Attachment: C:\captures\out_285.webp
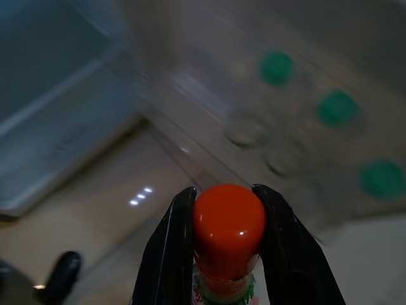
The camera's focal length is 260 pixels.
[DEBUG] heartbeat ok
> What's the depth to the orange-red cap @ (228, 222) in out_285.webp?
Around 0.080m.
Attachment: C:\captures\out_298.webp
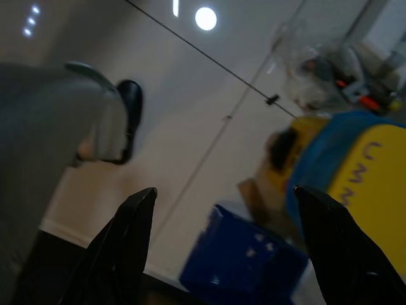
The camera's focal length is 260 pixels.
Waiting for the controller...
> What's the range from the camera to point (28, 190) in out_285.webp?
Around 0.666m.
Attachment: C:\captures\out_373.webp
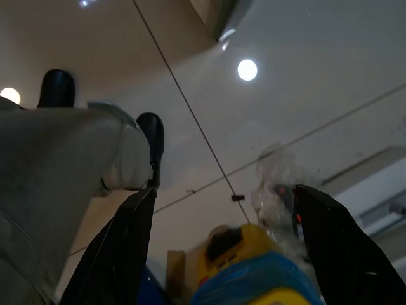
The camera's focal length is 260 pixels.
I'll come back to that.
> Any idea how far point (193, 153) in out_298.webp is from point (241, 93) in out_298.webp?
Around 0.183m.
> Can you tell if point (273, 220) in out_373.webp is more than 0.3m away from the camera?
Yes.
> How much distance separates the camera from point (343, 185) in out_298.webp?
Around 0.401m.
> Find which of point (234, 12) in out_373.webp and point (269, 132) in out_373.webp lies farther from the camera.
Point (269, 132) in out_373.webp.
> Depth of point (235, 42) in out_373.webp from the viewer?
Around 0.586m.
